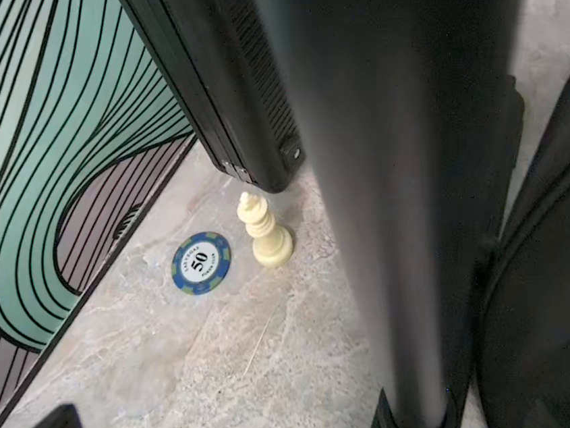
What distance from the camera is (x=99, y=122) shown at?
343mm

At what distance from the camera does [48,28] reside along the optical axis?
28.5cm

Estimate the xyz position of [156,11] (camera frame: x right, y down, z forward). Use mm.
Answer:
(-57, -84, 195)

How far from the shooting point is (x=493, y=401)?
0.718 feet

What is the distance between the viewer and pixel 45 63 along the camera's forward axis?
0.956ft

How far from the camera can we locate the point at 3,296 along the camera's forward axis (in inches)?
12.86

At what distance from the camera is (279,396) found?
0.851 feet

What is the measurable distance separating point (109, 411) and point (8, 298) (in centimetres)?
11.5

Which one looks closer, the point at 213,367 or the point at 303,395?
the point at 303,395

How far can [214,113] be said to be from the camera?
25.1 cm

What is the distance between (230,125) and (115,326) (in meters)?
0.149

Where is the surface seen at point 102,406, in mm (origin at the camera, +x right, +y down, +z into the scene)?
(-106, 103, 285)

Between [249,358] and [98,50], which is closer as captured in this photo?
[249,358]

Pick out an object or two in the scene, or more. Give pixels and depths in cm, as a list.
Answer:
- blue poker chip (201, 262): 31.1 cm

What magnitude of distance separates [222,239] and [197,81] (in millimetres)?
117

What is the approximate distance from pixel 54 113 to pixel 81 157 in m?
0.040

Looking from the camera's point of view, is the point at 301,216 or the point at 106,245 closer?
the point at 301,216

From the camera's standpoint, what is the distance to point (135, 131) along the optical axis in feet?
1.232
